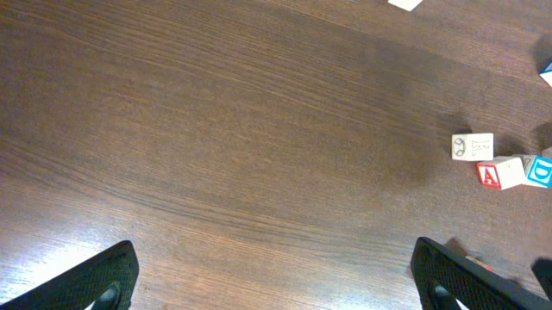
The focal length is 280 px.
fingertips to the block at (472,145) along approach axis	22 centimetres
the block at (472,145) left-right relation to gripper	right
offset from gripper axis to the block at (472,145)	right 22 centimetres, down 6 centimetres
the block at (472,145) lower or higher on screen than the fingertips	higher
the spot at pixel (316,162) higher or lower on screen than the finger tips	higher
